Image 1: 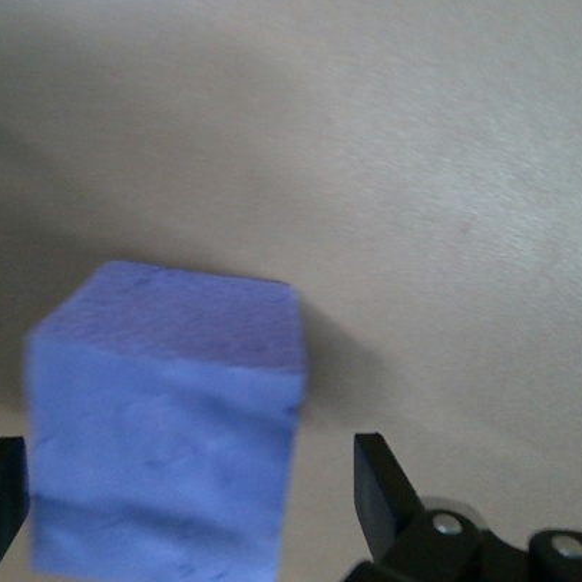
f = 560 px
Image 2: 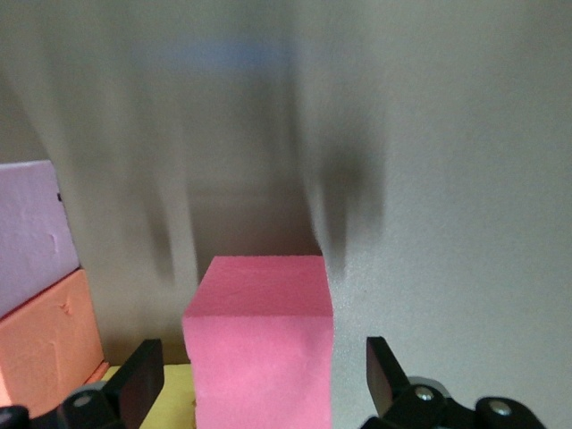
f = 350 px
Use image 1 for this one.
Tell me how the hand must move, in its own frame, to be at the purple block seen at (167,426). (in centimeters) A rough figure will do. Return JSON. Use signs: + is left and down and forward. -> {"left_cm": 0, "down_cm": -3, "forward_cm": -5}
